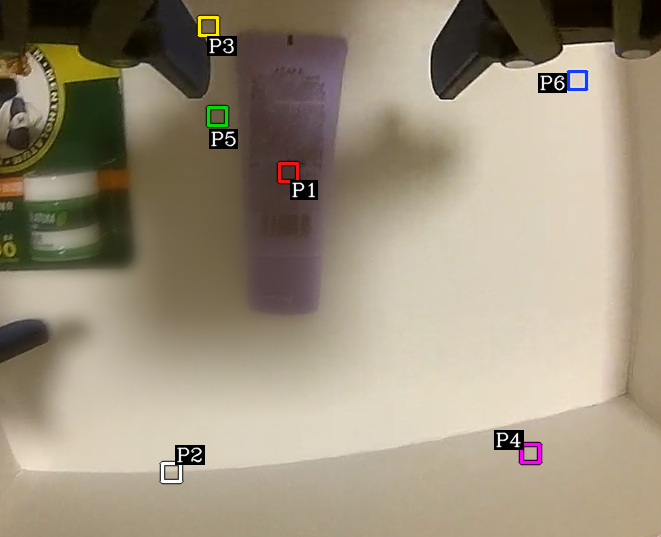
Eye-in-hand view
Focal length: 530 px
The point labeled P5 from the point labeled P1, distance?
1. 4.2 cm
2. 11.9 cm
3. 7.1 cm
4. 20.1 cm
1

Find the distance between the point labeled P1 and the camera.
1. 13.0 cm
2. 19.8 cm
2

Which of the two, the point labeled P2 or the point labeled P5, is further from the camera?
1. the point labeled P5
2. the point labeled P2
2

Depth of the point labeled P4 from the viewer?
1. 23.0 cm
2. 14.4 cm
1

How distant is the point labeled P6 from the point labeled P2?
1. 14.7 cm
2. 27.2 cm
2

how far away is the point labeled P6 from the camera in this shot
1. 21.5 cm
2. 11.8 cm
1

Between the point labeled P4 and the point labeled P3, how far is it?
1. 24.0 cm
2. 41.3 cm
1

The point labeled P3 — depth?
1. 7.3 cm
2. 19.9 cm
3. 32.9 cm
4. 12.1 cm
2

